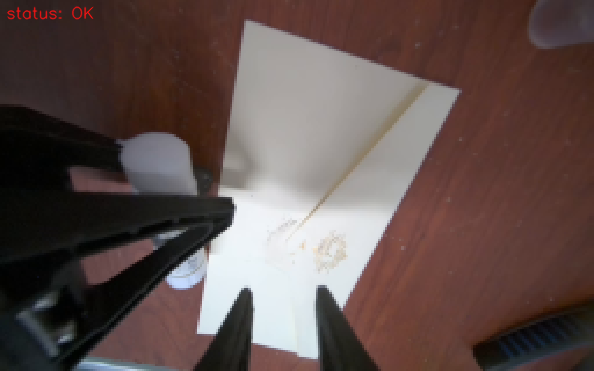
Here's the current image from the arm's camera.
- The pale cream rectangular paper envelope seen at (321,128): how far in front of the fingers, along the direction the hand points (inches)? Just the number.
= 2.1
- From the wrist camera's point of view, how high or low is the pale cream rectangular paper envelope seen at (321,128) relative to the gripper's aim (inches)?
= 2.4 up
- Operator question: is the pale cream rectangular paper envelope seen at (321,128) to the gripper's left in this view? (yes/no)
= no
